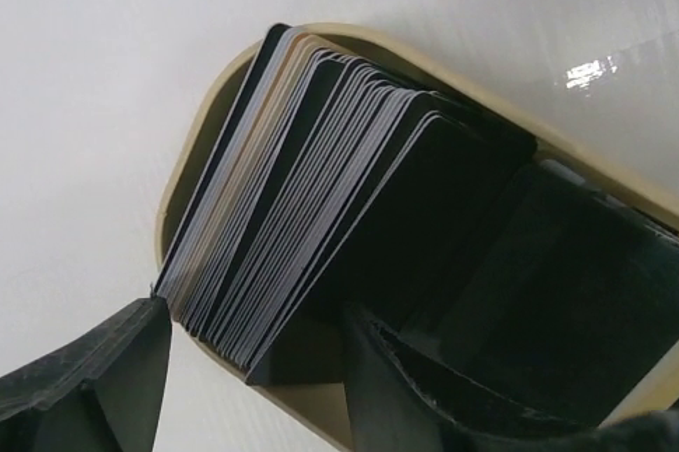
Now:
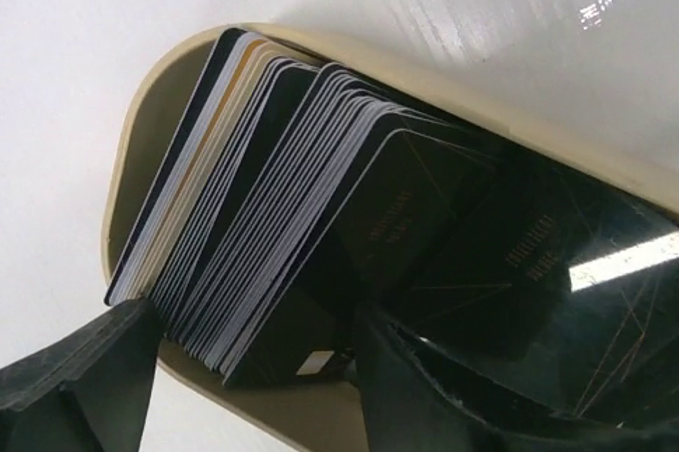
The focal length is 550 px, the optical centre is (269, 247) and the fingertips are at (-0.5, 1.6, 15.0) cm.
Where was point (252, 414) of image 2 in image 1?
[286, 402]
